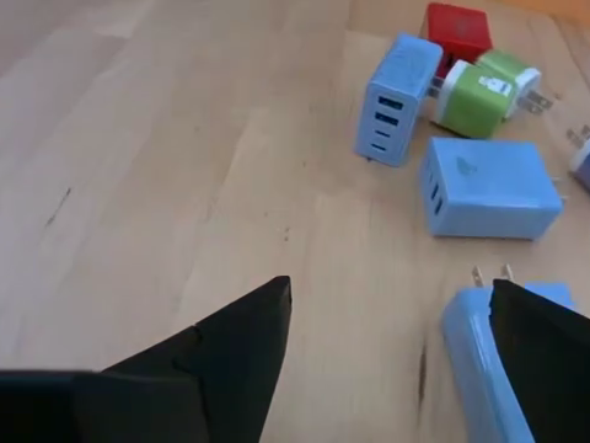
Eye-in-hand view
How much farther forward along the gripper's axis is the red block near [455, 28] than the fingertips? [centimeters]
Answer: 20.3 centimeters
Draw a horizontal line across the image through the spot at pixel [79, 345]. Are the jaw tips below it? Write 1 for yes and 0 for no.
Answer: 0
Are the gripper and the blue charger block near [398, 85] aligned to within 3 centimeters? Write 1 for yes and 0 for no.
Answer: 0
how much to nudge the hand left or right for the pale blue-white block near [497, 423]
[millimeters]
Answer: right: 35 millimeters
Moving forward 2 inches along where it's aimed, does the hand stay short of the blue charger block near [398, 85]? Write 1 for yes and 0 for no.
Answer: 1
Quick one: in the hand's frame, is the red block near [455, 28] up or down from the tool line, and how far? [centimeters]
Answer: up: 8.9 centimeters
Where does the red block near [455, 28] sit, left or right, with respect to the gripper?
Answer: right
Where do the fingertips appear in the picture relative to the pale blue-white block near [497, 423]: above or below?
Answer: above
